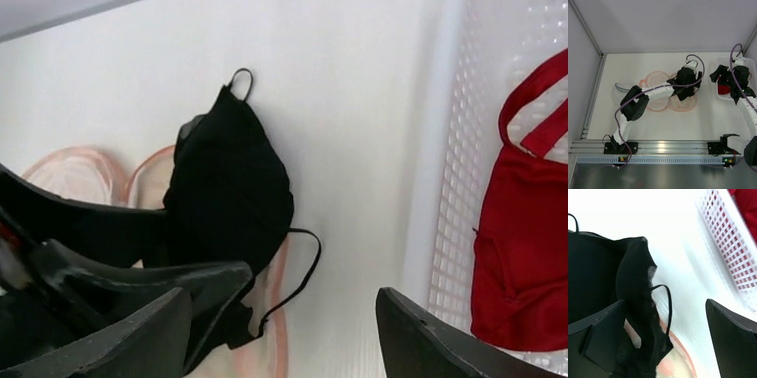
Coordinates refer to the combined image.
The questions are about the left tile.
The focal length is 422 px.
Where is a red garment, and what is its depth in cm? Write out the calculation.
Location: (551, 245)
Edges: (553, 57), (553, 350)
Size in pixels = 350 - 57 = 293 px
Real size ~ 20.8 cm
Depth = focal length * real size / size in pixels = 422 * 20.8 / 293 = 30.0 cm
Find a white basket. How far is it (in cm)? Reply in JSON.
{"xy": [438, 192], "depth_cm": 23.6}
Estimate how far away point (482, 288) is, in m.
0.285
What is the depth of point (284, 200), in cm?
37.8
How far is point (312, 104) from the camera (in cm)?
39.4
